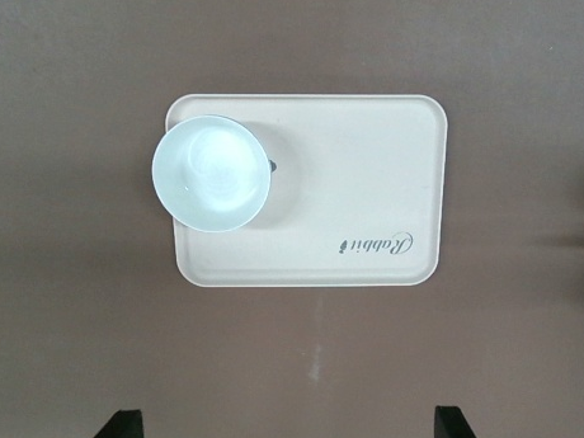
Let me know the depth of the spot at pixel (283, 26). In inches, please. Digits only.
20.5

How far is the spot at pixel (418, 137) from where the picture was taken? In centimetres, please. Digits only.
54.4

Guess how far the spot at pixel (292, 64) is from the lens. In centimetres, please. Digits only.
53.1

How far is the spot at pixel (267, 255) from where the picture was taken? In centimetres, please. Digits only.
58.5

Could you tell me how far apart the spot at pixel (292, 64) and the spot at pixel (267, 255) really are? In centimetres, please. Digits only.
21.8

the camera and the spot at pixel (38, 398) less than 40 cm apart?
No.

